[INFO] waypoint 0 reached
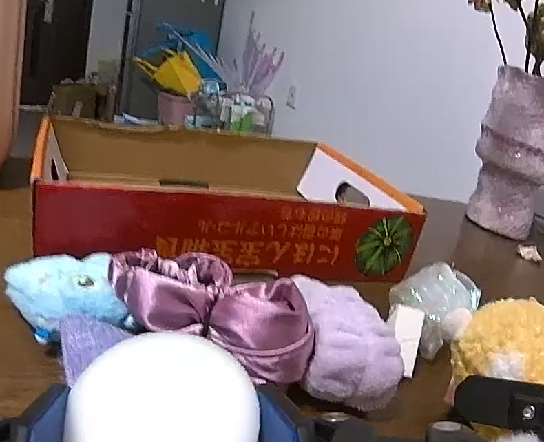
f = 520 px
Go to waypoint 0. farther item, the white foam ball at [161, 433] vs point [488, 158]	point [488, 158]
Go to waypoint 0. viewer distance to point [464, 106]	111.7 cm
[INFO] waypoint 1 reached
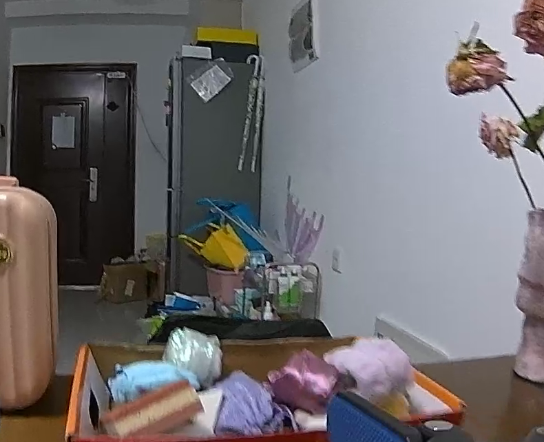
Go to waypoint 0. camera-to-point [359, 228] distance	41.8 cm
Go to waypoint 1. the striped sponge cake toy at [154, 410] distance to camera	36.8 cm
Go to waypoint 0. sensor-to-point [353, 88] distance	157.5 cm
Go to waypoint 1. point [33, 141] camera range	432.6 cm
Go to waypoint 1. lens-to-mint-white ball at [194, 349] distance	50.8 cm
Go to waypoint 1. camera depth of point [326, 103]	212.1 cm
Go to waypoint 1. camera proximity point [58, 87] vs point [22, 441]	point [22, 441]
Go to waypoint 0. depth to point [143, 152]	55.3 cm
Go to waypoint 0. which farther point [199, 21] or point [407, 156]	point [199, 21]
